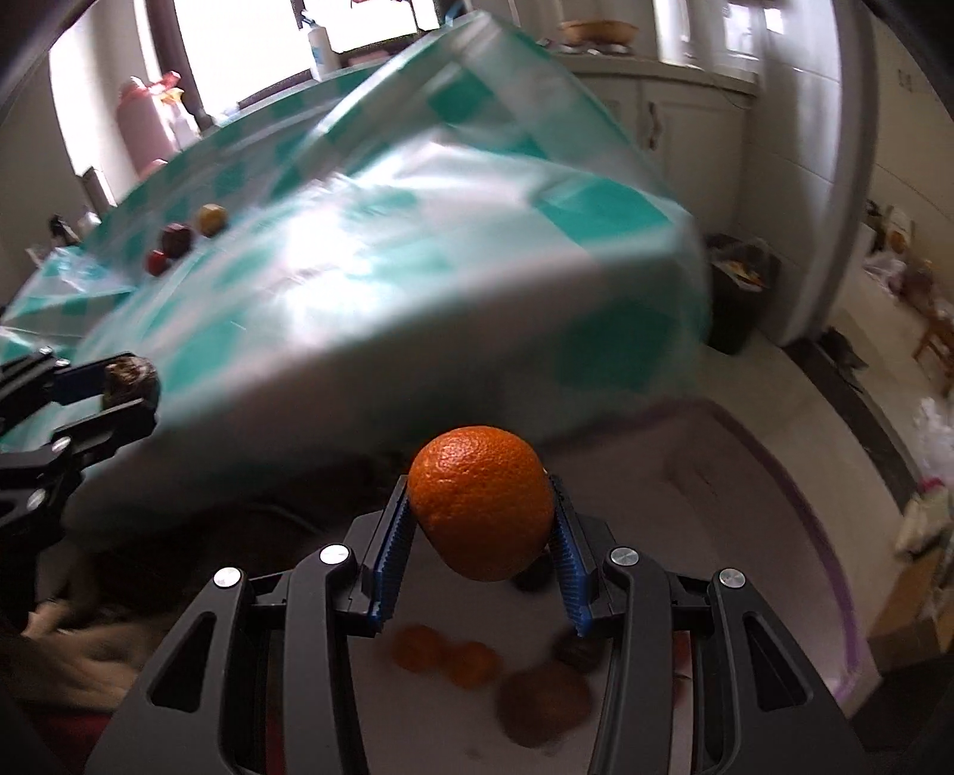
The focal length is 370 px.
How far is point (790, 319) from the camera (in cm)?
80.6
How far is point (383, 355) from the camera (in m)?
0.14
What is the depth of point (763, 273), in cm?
76.8
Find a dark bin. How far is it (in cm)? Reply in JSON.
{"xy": [740, 305], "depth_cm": 77.4}
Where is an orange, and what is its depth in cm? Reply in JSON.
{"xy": [478, 485], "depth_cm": 8.8}
